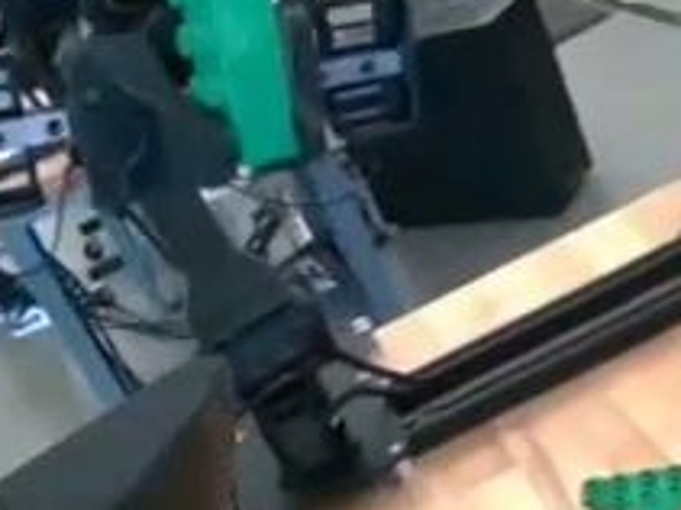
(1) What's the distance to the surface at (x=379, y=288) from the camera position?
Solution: 2.35 m
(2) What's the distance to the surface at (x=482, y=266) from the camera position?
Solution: 2.51 m
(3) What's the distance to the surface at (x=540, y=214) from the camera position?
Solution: 2.62 m
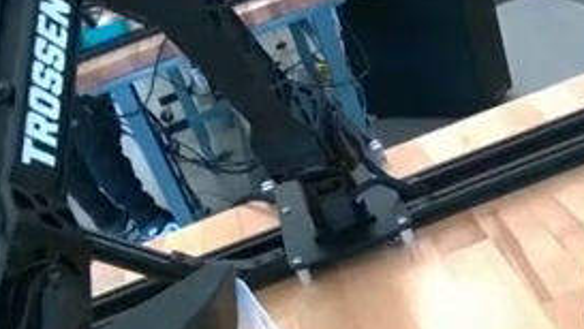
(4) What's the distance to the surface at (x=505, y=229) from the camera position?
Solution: 0.60 m
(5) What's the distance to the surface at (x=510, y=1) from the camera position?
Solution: 3.59 m
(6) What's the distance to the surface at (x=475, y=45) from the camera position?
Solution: 2.42 m
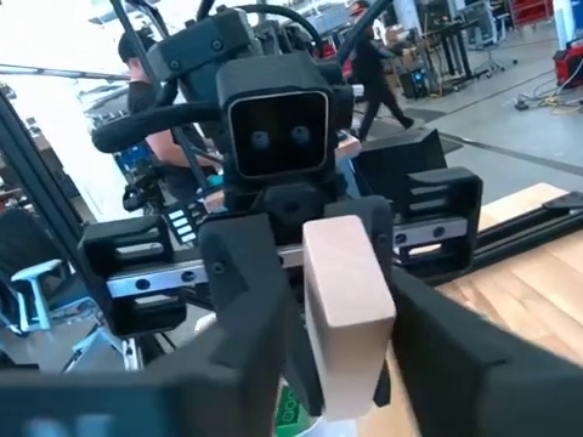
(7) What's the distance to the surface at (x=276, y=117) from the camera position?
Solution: 0.18 m
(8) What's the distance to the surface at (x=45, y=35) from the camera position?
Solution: 3.80 m
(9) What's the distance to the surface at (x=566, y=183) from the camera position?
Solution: 2.27 m
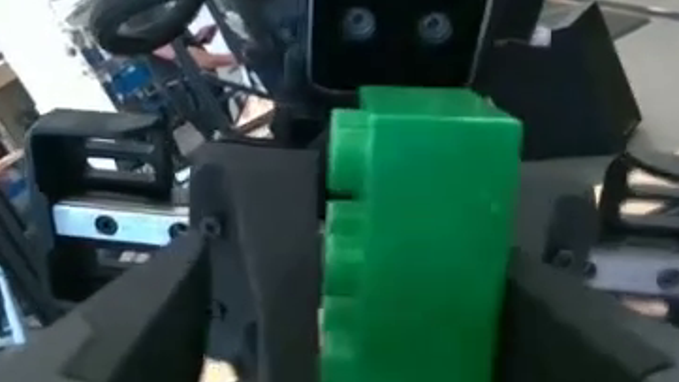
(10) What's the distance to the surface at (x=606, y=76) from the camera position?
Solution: 2.32 m
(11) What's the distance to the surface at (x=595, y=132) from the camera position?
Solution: 2.34 m
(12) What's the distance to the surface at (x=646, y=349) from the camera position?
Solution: 0.07 m
